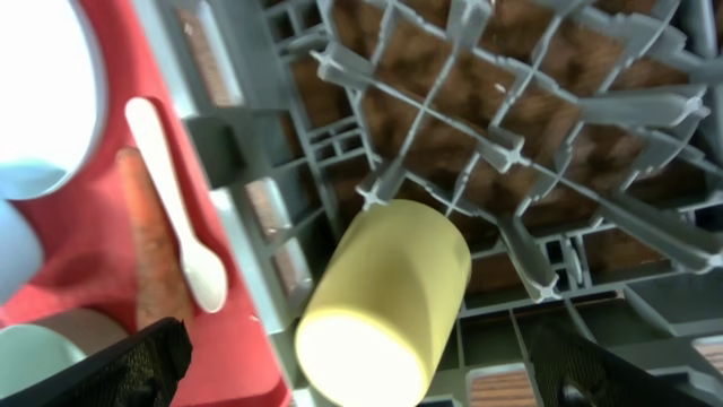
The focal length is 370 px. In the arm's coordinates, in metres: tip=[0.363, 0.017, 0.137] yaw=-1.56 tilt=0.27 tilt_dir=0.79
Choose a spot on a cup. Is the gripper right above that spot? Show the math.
Cup: pixel (384, 300)
Going straight down, the gripper lands at: (389, 243)
Offset right in the picture ≈ 0.002 m
Offset up in the picture ≈ -0.013 m
Picture right, in the arm's axes = (cos(yaw), sin(yaw)) = (cos(-1.56), sin(-1.56)) = (0.011, -1.000)
Picture up, in the arm's axes = (-sin(yaw), cos(yaw)) = (1.000, 0.011)
Move = offset right × picture right + offset up × picture up = 0.002 × (0.011, -1.000) + (-0.013) × (1.000, 0.011) = (-0.013, -0.002) m
Goal = tip + move = (0.363, 0.017) + (-0.013, -0.002) = (0.350, 0.015) m
Length of the move = √((-0.013)² + (-0.002)²) = 0.013 m
Lined up (within 0.02 m)? 0.013 < 0.02, so yes
